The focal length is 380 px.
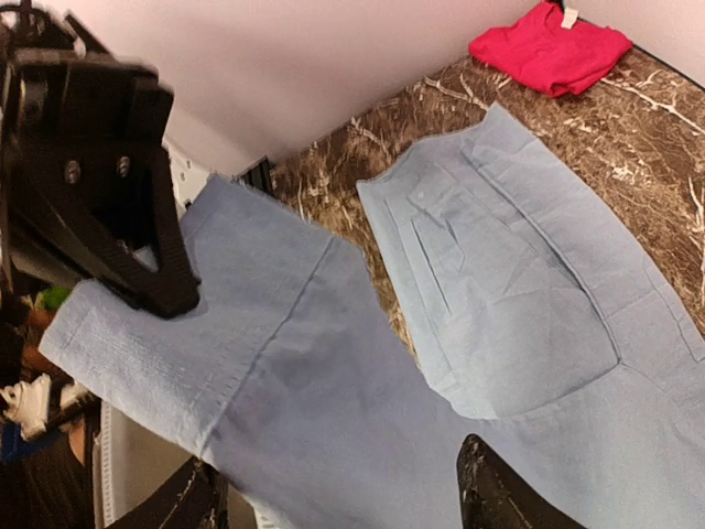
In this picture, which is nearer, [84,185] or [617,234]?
[84,185]

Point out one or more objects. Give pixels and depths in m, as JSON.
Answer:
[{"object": "red garment", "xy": [545, 44], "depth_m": 0.496}]

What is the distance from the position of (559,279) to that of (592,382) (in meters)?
0.113

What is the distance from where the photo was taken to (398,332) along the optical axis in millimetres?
428

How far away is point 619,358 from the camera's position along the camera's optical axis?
27.7 centimetres

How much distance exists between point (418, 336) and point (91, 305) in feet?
1.143

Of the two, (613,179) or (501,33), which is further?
(501,33)

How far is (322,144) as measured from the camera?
2.240 ft

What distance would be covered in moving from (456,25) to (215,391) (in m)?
0.740

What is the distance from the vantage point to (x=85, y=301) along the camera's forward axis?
90 mm

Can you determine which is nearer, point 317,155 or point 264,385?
point 264,385

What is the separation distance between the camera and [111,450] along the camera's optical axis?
1.809 feet

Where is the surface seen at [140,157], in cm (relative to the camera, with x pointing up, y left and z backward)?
(4.0, 7.5, -12.2)

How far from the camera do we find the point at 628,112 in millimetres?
397

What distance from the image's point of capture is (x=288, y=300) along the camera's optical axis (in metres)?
0.112

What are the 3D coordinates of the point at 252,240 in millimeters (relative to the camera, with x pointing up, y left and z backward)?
(8, 30, -124)

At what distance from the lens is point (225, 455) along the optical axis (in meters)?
0.079

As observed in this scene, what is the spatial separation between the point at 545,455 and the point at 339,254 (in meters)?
0.287
